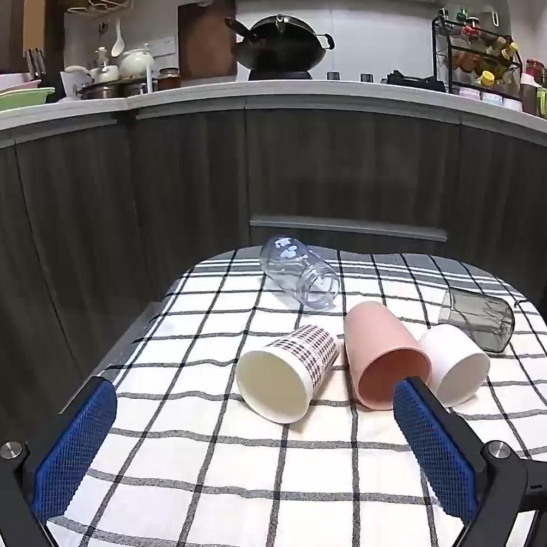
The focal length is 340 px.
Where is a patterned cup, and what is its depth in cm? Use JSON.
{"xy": [278, 377], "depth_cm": 26.3}
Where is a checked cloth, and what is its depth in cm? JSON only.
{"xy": [205, 510], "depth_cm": 20.1}
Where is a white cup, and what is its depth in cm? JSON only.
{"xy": [460, 365], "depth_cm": 24.9}
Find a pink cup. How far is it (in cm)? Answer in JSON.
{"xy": [384, 350], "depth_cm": 25.7}
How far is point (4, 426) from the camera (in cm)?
52.6
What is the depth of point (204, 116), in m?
0.835
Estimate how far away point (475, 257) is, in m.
0.841
